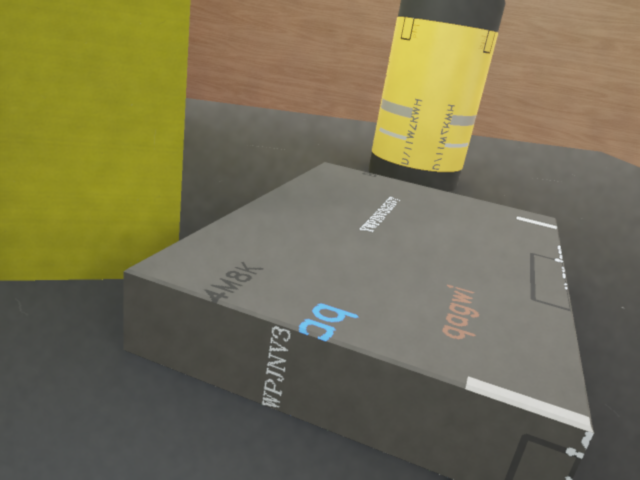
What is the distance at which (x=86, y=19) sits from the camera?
0.155 metres

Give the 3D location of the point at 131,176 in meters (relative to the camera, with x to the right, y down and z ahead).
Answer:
(-0.064, -0.022, 0.178)

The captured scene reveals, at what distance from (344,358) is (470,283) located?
0.201 ft

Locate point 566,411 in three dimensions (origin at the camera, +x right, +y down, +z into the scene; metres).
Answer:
(0.054, 0.038, 0.115)

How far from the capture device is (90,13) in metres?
0.155

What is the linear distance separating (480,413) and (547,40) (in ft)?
8.435

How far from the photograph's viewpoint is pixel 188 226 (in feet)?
0.805

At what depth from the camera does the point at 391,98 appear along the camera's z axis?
35.4 centimetres

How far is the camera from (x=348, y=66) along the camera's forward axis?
2.692 m

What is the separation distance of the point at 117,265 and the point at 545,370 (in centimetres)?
14.5

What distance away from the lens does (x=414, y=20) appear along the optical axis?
33.0cm

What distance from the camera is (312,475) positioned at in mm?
123

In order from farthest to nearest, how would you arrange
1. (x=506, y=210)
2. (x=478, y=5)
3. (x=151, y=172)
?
(x=478, y=5) > (x=506, y=210) > (x=151, y=172)

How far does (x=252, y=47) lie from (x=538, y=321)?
9.693 ft

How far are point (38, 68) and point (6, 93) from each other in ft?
0.040

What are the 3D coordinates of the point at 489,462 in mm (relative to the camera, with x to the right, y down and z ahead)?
(40, 52, 122)

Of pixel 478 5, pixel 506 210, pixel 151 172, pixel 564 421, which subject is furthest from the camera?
pixel 478 5

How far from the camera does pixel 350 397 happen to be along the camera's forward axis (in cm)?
13.0

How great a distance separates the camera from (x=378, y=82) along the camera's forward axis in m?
2.657

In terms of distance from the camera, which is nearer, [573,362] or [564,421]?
[564,421]

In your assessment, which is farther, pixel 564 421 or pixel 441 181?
pixel 441 181

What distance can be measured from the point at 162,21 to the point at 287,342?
10.6cm
